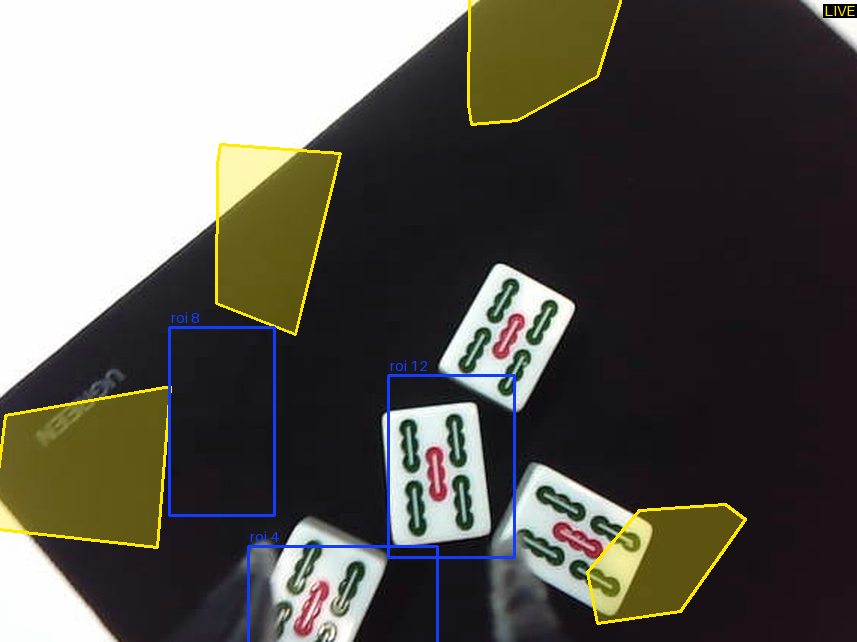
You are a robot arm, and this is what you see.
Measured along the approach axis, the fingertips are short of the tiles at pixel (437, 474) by 112 mm.
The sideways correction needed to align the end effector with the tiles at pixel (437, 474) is 5 mm right.
